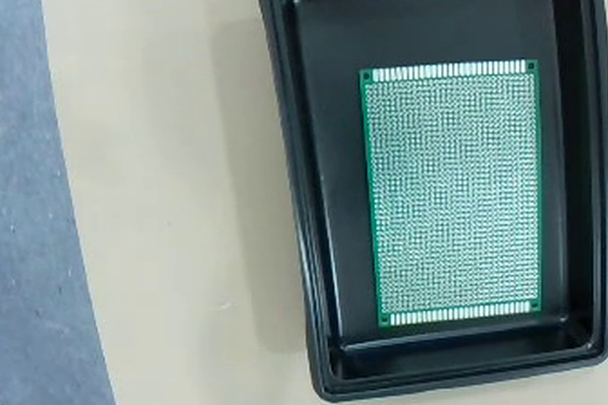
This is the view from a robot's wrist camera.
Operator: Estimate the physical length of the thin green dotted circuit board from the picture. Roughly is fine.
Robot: Around 5 inches long.
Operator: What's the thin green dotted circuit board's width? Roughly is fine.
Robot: Best guess: 3 inches.
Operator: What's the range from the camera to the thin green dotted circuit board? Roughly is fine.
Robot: The camera is 11 inches from the thin green dotted circuit board.
